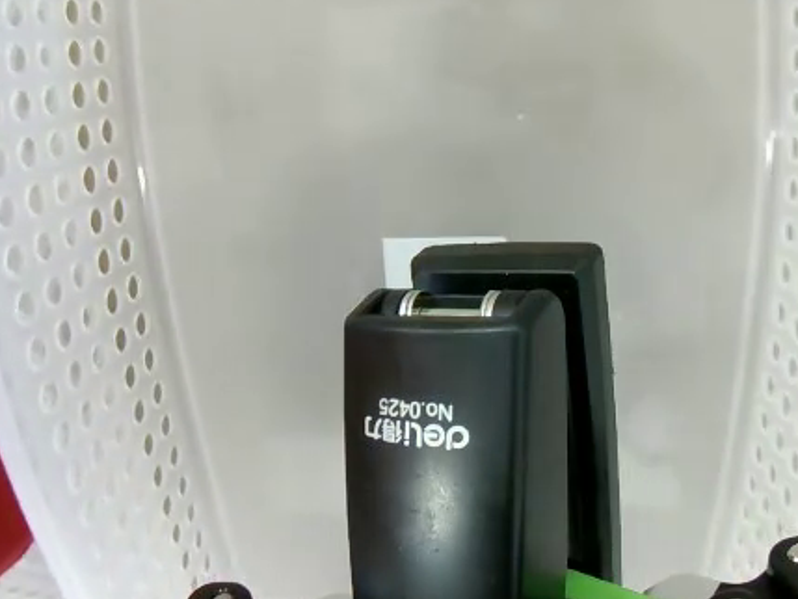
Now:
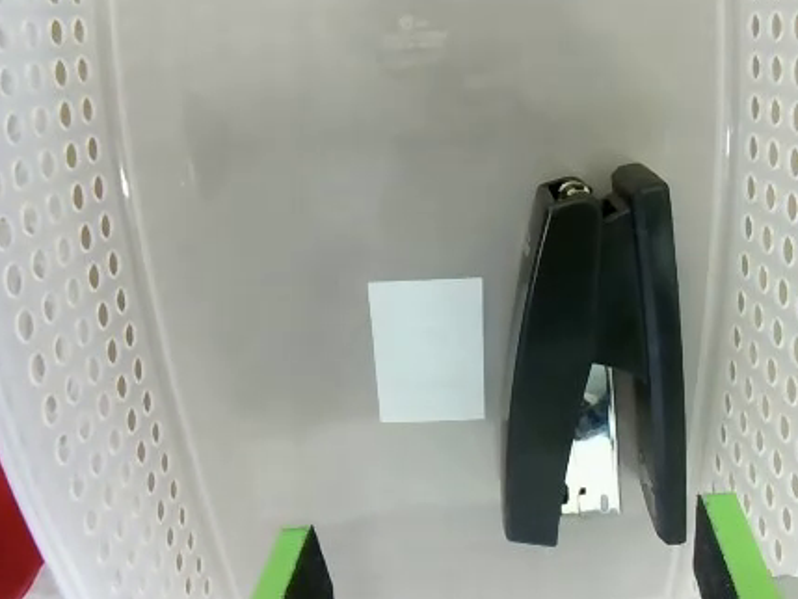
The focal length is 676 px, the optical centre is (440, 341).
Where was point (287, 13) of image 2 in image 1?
out of view
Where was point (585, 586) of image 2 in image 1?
out of view
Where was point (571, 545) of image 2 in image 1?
hidden
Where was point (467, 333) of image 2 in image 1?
hidden
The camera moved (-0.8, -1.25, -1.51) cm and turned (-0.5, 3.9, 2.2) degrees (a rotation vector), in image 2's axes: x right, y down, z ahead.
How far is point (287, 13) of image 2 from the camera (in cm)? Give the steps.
Match in image 1: out of view, so can't triangulate
Estimated depth ≈ 17.2 cm
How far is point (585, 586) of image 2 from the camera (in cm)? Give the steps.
Match in image 1: out of view, so can't triangulate
Estimated depth ≈ 25.6 cm
